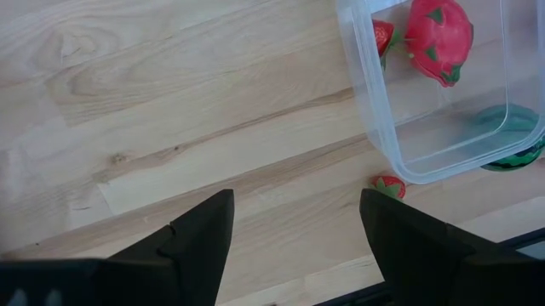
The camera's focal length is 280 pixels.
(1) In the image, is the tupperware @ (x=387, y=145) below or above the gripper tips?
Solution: above
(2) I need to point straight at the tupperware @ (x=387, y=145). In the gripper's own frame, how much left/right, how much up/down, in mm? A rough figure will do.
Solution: right 105 millimeters, down 31 millimeters
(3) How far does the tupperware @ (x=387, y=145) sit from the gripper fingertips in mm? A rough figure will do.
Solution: 204 millimeters
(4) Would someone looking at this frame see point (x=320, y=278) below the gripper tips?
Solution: yes
